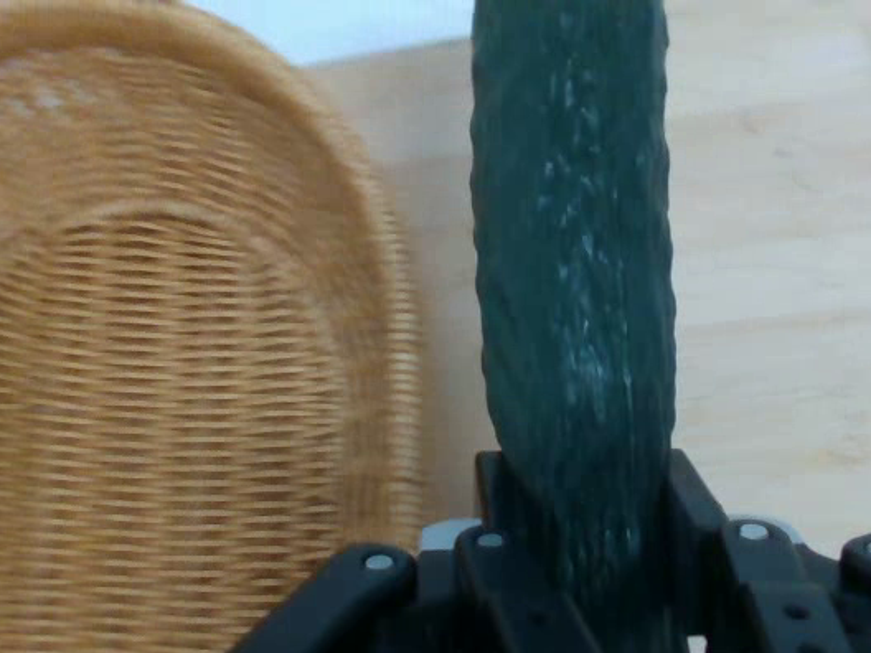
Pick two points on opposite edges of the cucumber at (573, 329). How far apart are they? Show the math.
True size ≈ 3.4 cm
Opposite edges: (482, 333), (673, 326)
Apparent size = √((673 - 482)² + (333 - 326)²) = 191 px
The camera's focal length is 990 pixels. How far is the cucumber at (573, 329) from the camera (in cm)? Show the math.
Depth = focal length × true size / apparent size = 990 × 3.4 / 191 = 17.6 cm
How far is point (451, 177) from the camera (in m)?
0.347
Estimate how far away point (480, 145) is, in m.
0.187
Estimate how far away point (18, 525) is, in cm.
34.9
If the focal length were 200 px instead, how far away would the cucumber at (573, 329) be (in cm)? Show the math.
Depth = focal length × true size / apparent size = 200 × 3.4 / 191 = 3.6 cm
